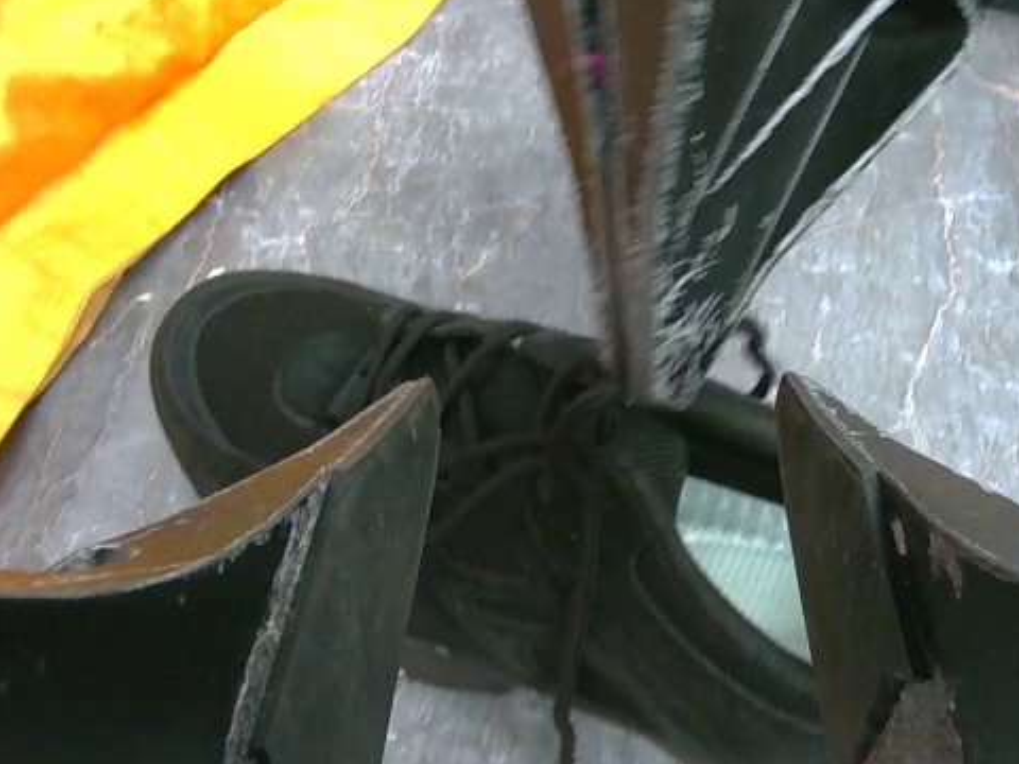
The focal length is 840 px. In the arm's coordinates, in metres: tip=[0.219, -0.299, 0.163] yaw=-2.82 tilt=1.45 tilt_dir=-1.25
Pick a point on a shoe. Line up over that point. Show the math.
Shoe: at (559, 584)
Going straight down, the gripper lands at: (607, 399)
Error right in the image ~ -0.014 m
Error up in the image ~ -0.015 m
Image right, in the arm's axes = (cos(yaw), sin(yaw)) = (cos(-2.82), sin(-2.82)) = (-0.949, -0.316)
Image up, in the arm's axes = (-sin(yaw), cos(yaw)) = (0.316, -0.949)
Move = error right * image right + error up * image up = -0.014 * (-0.949, -0.316) + (-0.015) * (0.316, -0.949) = (0.009, 0.019) m
Goal = tip + move = (0.219, -0.299) + (0.009, 0.019) = (0.228, -0.280) m
Length of the move = sqrt(0.009**2 + 0.019**2) = 0.021 m
Lined up before moving (within 0.02 m)? 0.021 >= 0.02, so no
